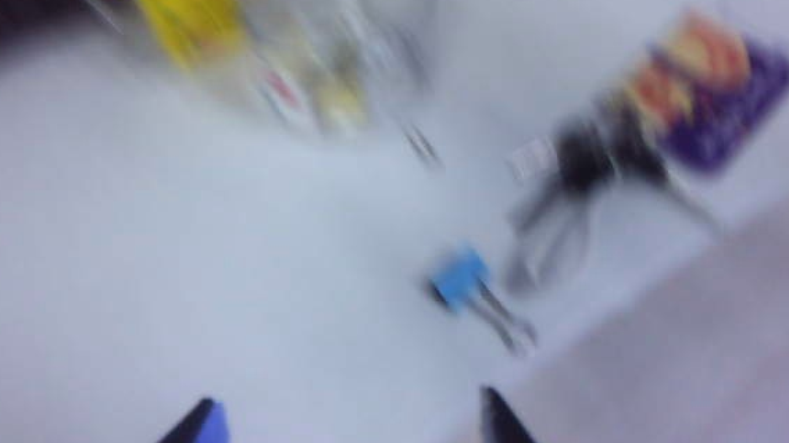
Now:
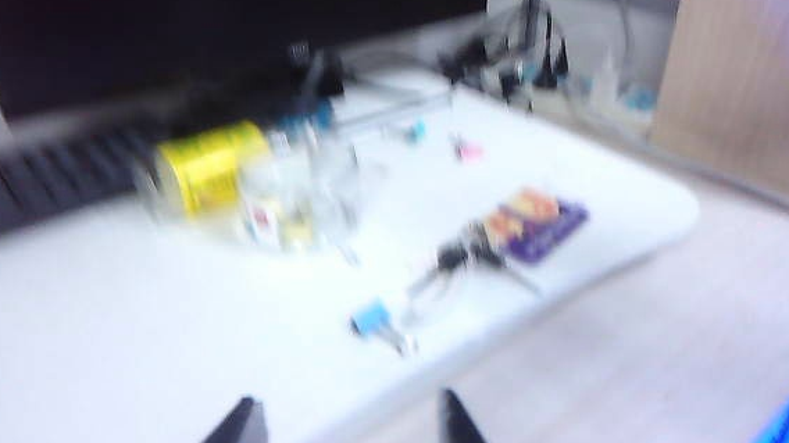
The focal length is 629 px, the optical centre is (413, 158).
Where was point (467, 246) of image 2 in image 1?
[606, 142]
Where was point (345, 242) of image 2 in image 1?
[413, 116]
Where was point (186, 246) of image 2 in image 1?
[175, 118]
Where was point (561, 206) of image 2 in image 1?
[753, 55]
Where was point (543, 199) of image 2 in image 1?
[723, 40]
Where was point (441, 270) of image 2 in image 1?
[566, 185]
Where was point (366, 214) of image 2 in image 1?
[443, 62]
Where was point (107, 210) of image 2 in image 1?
[56, 42]
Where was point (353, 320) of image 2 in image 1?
[431, 280]
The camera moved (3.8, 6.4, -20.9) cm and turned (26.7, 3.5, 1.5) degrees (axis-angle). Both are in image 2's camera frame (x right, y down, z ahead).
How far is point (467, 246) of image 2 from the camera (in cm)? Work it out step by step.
Match in image 1: (606, 142)
Lens distortion: small
With the camera's turn undone = (606, 142) rotated by (-26.7, -3.5, -1.5) degrees = (585, 447)
Parallax in y = 447 - 246 = 201 px
Pixels from centre = 447 - 158 = 289 px
Depth = (focal length · move down - pixels from centre · move ahead) / parallax = (629 · 6.4 - 289 · (-20.9)) / 201 = (4025.6 - (-6040.1)) / 201 = 10065.7 / 201 = 50.1 cm
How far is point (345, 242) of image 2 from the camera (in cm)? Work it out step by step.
Match in image 1: (413, 116)
Lens distortion: small
With the camera's turn undone = (413, 116) rotated by (-26.7, -3.5, -1.5) degrees = (375, 424)
Parallax in y = 424 - 242 = 182 px
Pixels from centre = 424 - 158 = 266 px
Depth = (focal length · move down - pixels from centre · move ahead) / parallax = (629 · 6.4 - 266 · (-20.9)) / 182 = (4025.6 - (-5559.4)) / 182 = 9585 / 182 = 52.7 cm
